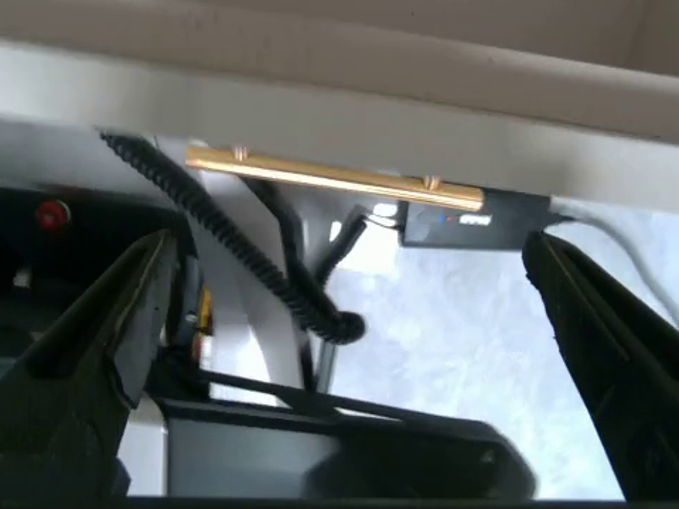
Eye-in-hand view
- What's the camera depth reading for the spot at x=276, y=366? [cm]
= 45.1
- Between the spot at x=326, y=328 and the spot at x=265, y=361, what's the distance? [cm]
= 6.6
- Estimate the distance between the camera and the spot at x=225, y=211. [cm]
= 36.5
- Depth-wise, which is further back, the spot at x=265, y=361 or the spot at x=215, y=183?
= spot at x=265, y=361
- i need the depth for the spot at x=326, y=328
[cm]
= 45.5
